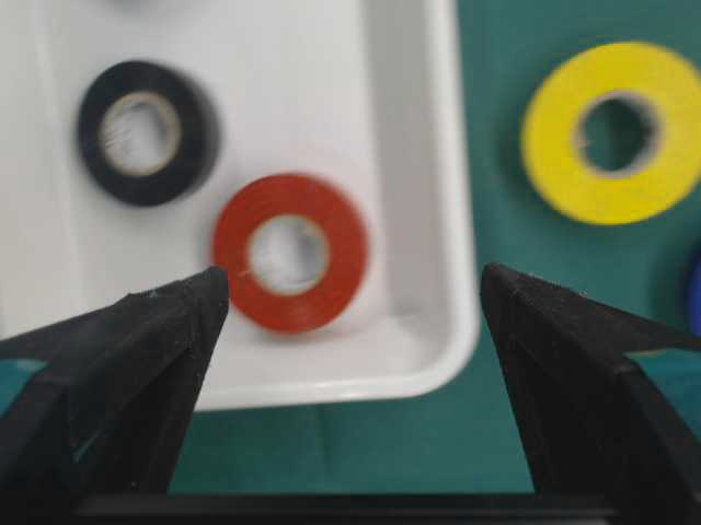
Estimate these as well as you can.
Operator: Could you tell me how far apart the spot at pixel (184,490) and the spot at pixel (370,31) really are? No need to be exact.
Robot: Approximately 0.25 m.
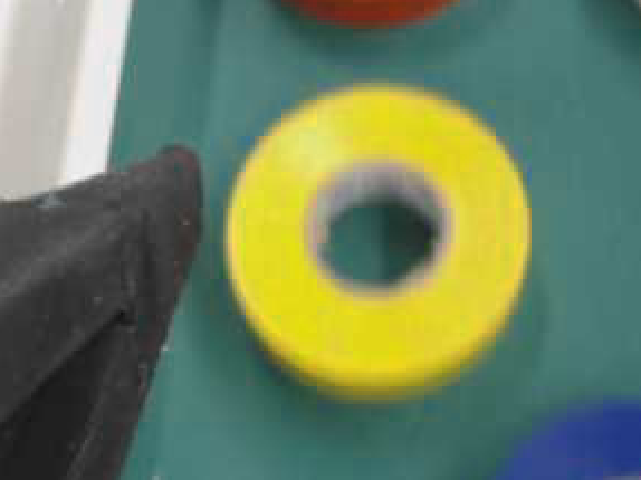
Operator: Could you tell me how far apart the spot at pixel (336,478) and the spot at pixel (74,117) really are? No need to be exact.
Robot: Approximately 0.11 m.
